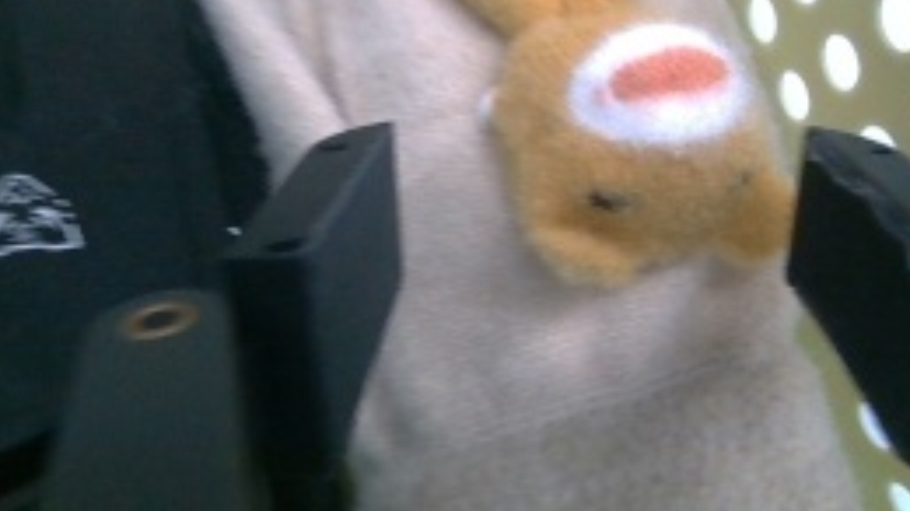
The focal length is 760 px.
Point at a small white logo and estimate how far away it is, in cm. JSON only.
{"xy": [22, 211], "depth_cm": 11.7}
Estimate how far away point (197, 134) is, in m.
0.132
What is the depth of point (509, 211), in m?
0.116
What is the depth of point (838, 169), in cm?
9.0
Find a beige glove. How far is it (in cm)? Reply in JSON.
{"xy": [544, 362], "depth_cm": 11.5}
